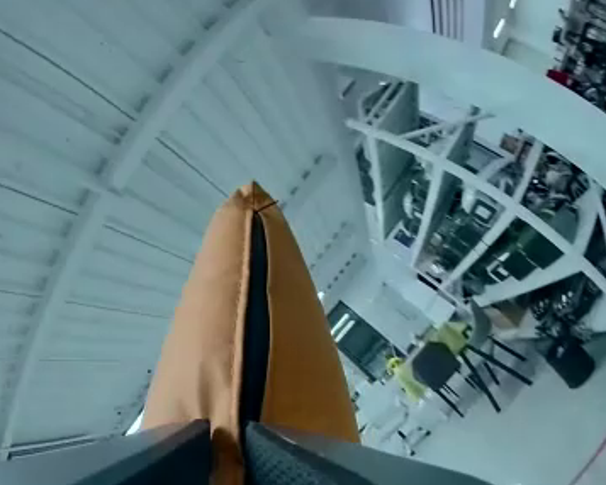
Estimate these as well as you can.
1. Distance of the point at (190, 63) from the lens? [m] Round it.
1.3 metres
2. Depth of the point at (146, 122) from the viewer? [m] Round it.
1.3 metres
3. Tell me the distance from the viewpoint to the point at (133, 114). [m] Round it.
1.3 metres
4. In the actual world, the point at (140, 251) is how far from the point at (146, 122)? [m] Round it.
1.0 metres
